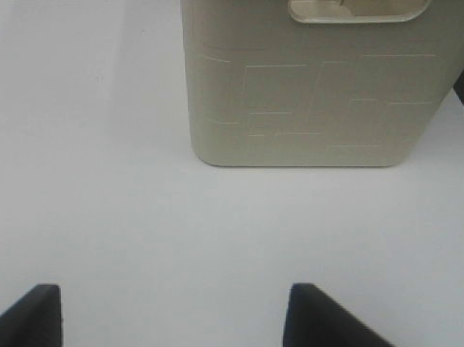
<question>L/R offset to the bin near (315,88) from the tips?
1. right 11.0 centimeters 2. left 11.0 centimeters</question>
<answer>1.</answer>
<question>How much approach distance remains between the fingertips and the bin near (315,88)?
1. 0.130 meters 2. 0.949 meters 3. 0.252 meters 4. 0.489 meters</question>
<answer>3.</answer>
